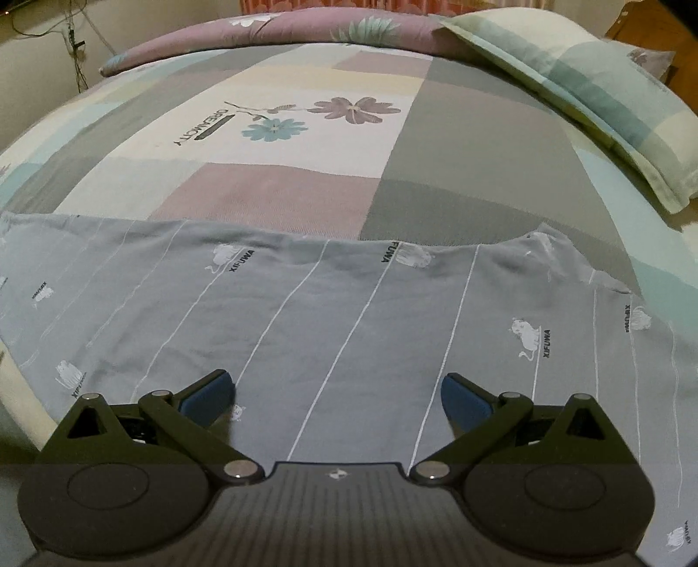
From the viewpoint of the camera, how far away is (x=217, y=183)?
0.255 metres

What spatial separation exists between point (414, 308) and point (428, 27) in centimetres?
84.4

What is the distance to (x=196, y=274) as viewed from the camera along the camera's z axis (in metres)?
0.184

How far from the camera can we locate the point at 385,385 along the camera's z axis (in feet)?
0.481

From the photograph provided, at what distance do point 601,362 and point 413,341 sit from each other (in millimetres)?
124

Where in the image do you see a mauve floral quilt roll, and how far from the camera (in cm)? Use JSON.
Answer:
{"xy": [284, 31], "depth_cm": 67.4}

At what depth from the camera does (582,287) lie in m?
0.176

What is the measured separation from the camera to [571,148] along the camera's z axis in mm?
337

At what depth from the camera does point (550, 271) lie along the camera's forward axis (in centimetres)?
18.2

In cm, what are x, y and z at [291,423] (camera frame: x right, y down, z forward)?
(-2.2, 5.5, 13.5)

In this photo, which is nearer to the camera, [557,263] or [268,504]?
[268,504]

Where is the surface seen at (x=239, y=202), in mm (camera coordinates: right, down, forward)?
(-80, -76, 236)

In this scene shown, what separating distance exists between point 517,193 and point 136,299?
12.27 inches

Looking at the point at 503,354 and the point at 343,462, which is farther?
the point at 503,354

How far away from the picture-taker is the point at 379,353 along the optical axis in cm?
15.6

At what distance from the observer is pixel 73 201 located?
254 millimetres

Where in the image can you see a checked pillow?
(611, 87)

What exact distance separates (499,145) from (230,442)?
1.244 feet

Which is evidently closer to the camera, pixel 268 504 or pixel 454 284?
pixel 268 504

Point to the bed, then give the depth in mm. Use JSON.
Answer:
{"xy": [458, 174], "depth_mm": 265}
